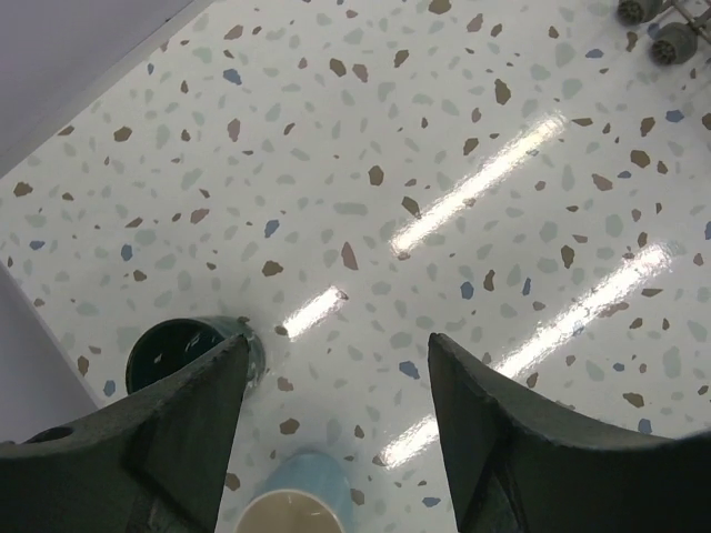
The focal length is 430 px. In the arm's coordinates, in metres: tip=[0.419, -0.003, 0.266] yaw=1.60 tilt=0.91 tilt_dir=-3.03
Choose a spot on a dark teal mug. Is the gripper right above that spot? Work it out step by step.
Dark teal mug: pixel (173, 343)
Where the gripper would land: (378, 314)
Offset right in the image ≈ -0.163 m
Offset up in the image ≈ -0.023 m
Image right, in the arm's axes = (cos(yaw), sin(yaw)) = (cos(1.60), sin(1.60)) = (-0.029, 1.000)
Image up, in the arm's axes = (-sin(yaw), cos(yaw)) = (-1.000, -0.029)
Move = offset right × image right + offset up × image up = -0.163 × (-0.029, 1.000) + (-0.023) × (-1.000, -0.029) = (0.028, -0.162) m
New position = tip + move = (0.419, -0.003) + (0.028, -0.162) = (0.447, -0.165) m
Length of the move = √(0.028² + (-0.162)²) = 0.164 m
Lined up (within 0.02 m)? 0.164 ≥ 0.02, so no
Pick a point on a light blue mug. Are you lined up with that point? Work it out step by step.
Light blue mug: pixel (304, 499)
Where the gripper would land: (378, 314)
Offset right in the image ≈ -0.045 m
Offset up in the image ≈ -0.125 m
Image right, in the arm's axes = (cos(yaw), sin(yaw)) = (cos(1.60), sin(1.60)) = (-0.029, 1.000)
Image up, in the arm's axes = (-sin(yaw), cos(yaw)) = (-1.000, -0.029)
Move = offset right × image right + offset up × image up = -0.045 × (-0.029, 1.000) + (-0.125) × (-1.000, -0.029) = (0.126, -0.041) m
New position = tip + move = (0.419, -0.003) + (0.126, -0.041) = (0.545, -0.044) m
Length of the move = √(0.126² + (-0.041)²) = 0.133 m
Lined up (within 0.02 m)? 0.133 ≥ 0.02, so no
